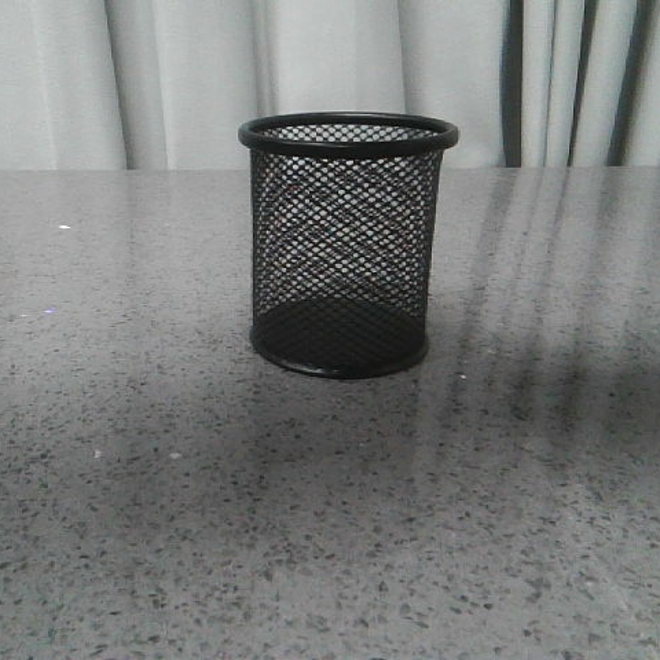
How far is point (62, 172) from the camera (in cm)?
67.4
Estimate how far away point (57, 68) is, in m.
0.630
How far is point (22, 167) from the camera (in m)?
0.705
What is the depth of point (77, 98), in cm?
64.2
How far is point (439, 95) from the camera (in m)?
0.690
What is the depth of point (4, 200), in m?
0.721
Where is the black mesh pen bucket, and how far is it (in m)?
(345, 212), 0.253 m
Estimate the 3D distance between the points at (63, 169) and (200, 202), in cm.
13.8
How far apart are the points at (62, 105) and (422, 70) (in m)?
0.359
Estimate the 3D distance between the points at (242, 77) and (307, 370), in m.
0.450
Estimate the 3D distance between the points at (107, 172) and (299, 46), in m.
0.221
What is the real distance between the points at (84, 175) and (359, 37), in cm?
29.3
